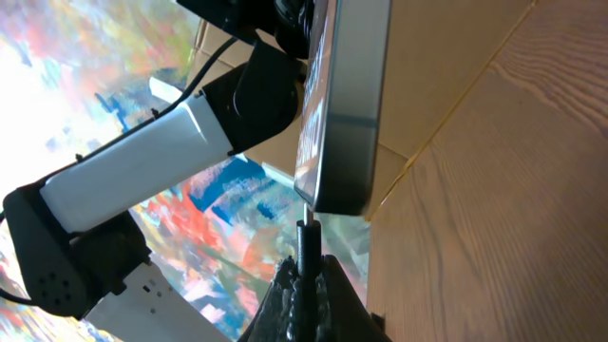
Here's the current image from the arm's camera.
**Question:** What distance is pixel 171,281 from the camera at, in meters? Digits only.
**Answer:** 1.243

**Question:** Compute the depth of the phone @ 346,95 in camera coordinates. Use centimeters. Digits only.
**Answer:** 5.3

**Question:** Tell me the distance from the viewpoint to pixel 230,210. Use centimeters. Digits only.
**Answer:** 100.0

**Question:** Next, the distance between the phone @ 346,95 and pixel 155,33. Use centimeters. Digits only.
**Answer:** 89.8

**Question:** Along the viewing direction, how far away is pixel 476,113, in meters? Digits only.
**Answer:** 0.558

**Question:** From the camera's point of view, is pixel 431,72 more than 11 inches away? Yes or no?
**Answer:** Yes.

